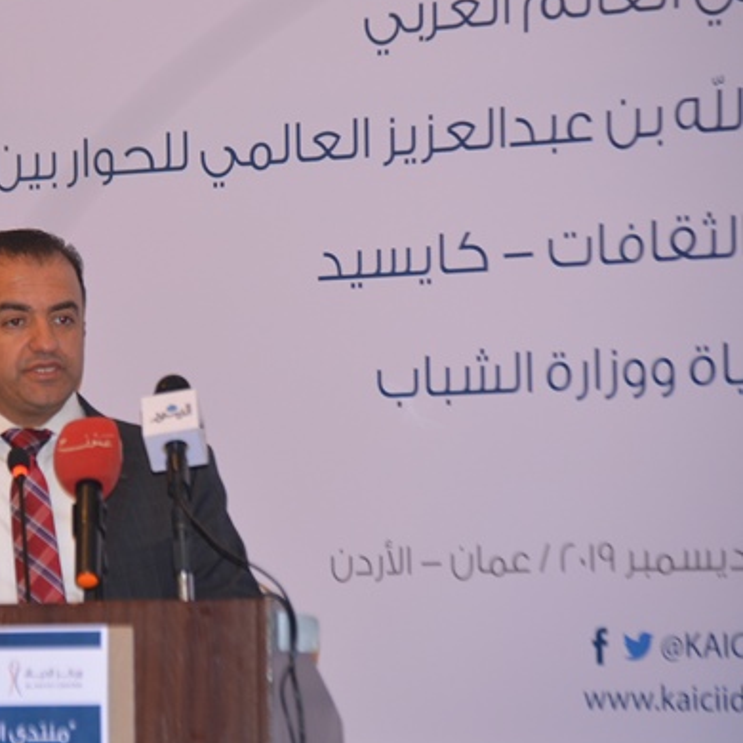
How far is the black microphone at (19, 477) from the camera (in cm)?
665.0
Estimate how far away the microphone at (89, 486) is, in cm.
660.0
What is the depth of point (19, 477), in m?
6.635
